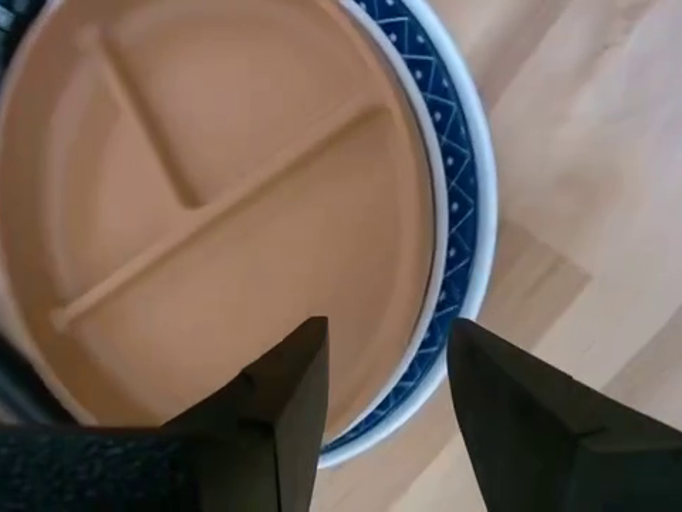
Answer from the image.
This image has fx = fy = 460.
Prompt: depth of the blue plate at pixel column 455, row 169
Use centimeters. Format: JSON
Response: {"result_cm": 15.7}

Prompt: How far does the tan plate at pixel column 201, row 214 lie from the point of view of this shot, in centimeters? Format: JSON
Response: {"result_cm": 18.5}

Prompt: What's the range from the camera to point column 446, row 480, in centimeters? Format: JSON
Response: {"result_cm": 19.9}

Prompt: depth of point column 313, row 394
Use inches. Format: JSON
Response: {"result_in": 3.3}

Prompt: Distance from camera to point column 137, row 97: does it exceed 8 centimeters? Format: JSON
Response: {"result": true}

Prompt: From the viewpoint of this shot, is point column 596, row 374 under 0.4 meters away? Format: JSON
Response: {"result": true}

